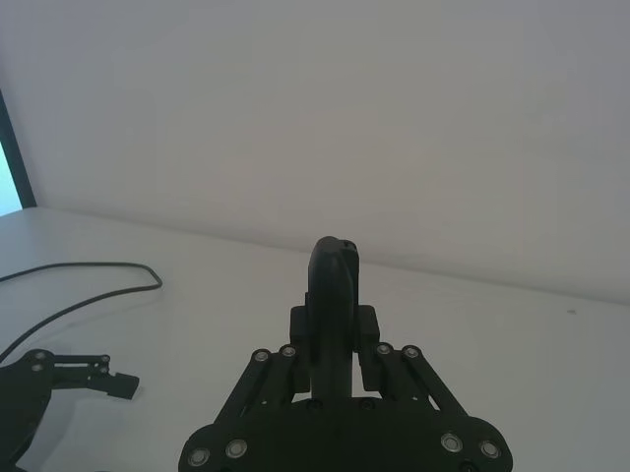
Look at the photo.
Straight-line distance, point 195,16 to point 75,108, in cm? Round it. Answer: It comes to 26 cm.
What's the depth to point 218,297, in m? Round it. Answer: Approximately 0.42 m.
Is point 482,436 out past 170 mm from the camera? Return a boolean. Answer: false
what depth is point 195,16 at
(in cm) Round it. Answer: Its depth is about 47 cm.
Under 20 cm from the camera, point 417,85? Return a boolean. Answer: false
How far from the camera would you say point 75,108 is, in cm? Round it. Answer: I'd say 58 cm.
